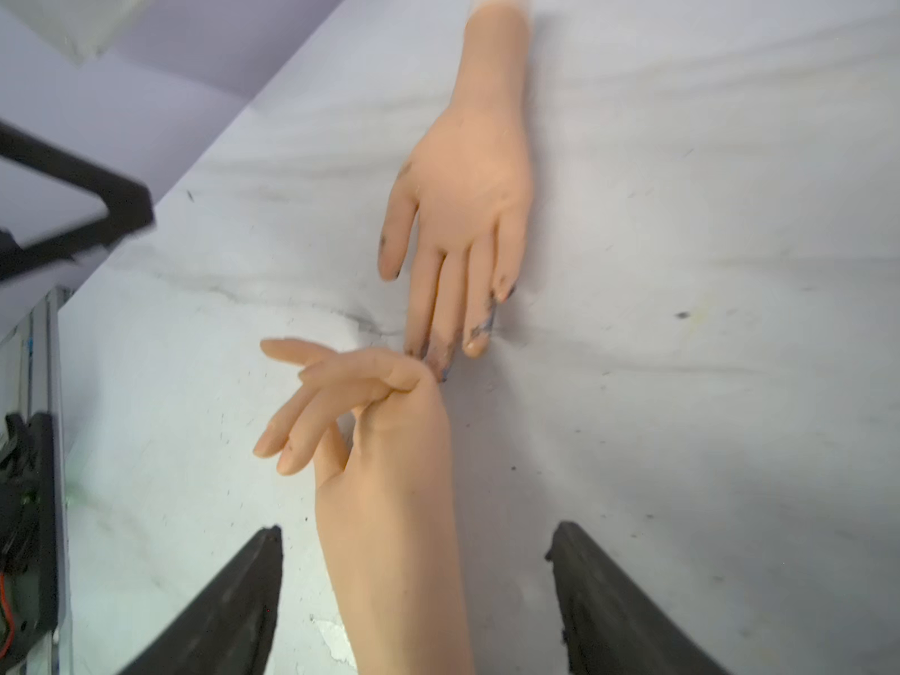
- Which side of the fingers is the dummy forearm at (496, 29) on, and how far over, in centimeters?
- Right 5.3 centimeters
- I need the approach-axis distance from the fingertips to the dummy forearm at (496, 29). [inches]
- 9.7 inches
